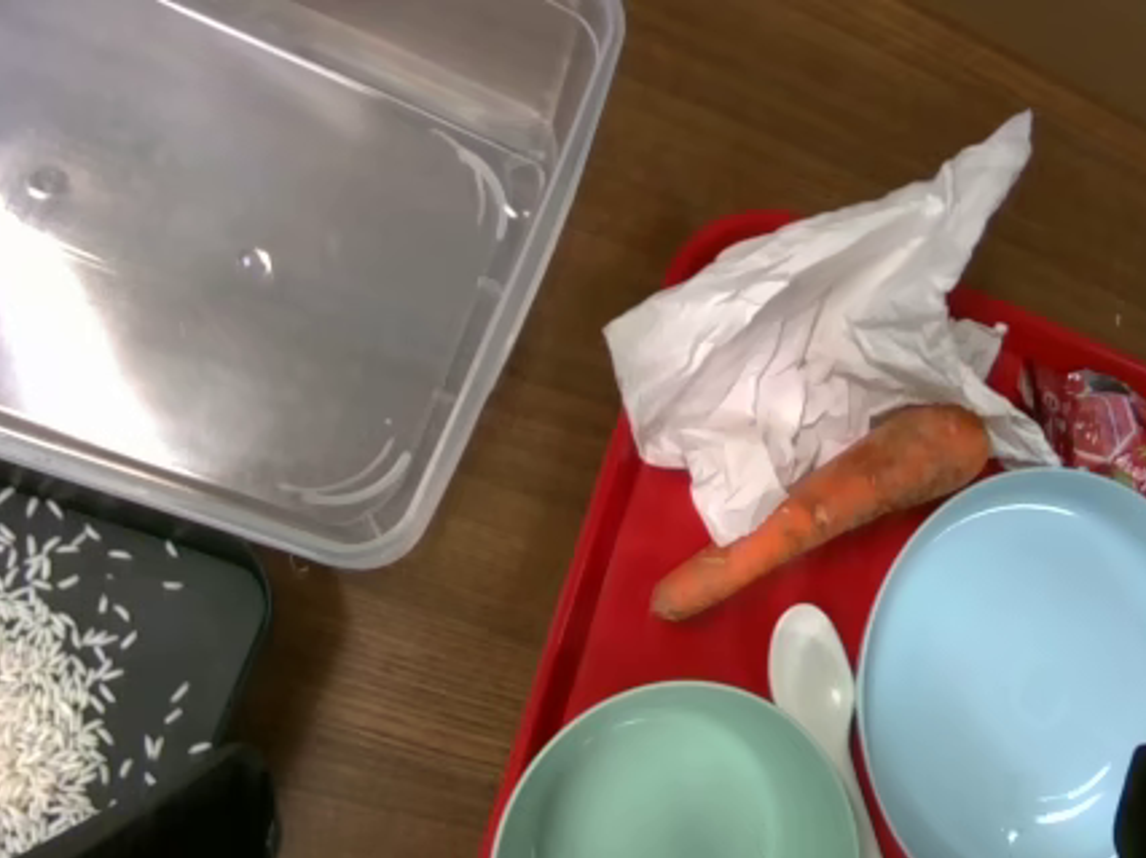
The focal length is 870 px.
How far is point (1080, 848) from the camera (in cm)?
35.7
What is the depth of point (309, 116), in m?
0.321
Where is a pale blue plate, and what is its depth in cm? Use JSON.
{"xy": [1053, 639], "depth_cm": 36.9}
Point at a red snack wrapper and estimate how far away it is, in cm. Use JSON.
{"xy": [1112, 433], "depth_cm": 38.6}
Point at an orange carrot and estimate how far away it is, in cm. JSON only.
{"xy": [921, 454], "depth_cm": 32.7}
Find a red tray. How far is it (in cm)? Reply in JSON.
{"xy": [615, 652], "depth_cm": 32.2}
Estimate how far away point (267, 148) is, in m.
0.315
